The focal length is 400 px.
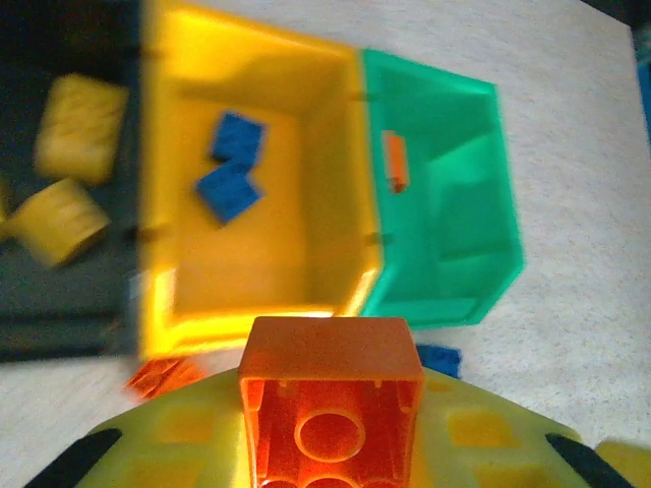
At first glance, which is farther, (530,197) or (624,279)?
(624,279)

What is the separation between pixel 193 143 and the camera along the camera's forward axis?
266 millimetres

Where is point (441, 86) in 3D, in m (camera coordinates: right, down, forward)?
(0.082, -0.110, 0.276)

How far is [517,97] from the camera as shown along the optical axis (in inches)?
17.17

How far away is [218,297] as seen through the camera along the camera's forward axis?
25.4cm

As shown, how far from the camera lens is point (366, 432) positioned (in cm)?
8.1

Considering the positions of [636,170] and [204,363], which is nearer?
[204,363]

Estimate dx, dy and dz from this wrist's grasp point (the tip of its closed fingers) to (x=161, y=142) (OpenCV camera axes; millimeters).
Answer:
(-78, -81, 90)

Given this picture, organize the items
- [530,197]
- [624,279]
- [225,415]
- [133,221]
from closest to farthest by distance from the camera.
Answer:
1. [225,415]
2. [133,221]
3. [530,197]
4. [624,279]

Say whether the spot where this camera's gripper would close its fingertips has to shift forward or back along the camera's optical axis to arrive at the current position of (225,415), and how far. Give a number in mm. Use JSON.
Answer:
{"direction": "back", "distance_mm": 25}

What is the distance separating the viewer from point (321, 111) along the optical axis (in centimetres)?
27.0

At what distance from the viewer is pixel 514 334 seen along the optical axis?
368mm

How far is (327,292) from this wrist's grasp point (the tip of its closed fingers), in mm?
166

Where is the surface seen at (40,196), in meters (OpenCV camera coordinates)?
(-0.144, -0.024, 0.198)

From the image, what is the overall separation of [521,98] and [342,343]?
458mm

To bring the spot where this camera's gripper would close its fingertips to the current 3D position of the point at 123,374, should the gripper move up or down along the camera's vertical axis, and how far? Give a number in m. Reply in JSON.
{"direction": "down", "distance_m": 0.042}

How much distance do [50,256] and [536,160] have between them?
1.475 feet

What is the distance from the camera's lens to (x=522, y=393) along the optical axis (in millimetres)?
360

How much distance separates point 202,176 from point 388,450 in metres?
0.224

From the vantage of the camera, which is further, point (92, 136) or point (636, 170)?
point (636, 170)

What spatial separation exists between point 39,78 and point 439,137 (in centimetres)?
28.8

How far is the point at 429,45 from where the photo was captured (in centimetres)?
39.0

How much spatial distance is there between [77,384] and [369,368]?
214 millimetres

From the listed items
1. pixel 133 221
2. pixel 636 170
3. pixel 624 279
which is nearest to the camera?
pixel 133 221

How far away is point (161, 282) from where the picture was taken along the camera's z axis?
0.176 metres

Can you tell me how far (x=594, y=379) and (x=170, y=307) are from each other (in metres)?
0.429

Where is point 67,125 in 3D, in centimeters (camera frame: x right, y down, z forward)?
(-14.4, -6.6, 21.9)
